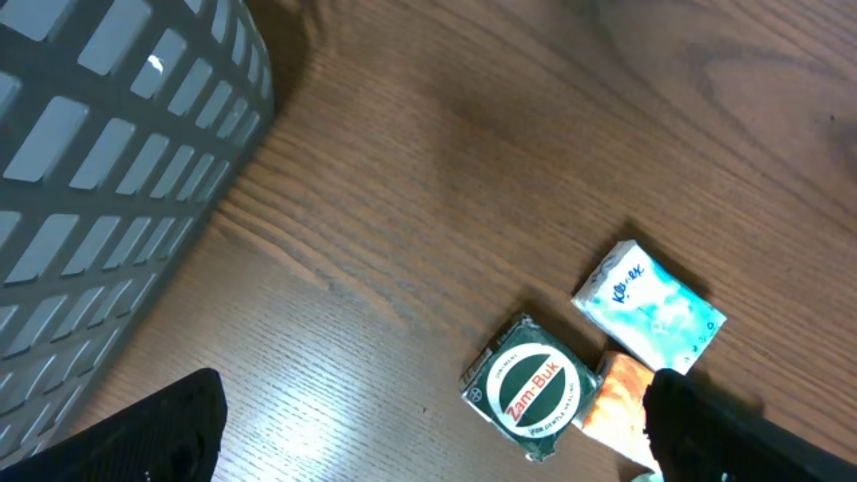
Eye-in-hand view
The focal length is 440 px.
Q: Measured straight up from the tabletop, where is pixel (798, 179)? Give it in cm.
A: It's 0.0 centimeters up.
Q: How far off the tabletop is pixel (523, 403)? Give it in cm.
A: It's 2.6 centimeters up.
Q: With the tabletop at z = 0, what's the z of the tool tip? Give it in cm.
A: The drop is 19.3 centimeters.
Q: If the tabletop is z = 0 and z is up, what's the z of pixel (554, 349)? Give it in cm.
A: It's 2.5 centimeters up.
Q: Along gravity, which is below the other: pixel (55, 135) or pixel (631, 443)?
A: It's pixel (631, 443).
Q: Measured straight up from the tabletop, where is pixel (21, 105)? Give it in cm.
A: Its height is 17.3 centimeters.
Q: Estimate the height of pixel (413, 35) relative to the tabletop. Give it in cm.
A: Its height is 0.0 centimeters.
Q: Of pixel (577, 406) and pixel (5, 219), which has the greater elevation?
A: Pixel (5, 219) is higher.
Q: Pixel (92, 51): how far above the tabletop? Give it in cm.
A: Its height is 16.3 centimeters.
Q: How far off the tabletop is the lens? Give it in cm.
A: It's 28.9 centimeters up.
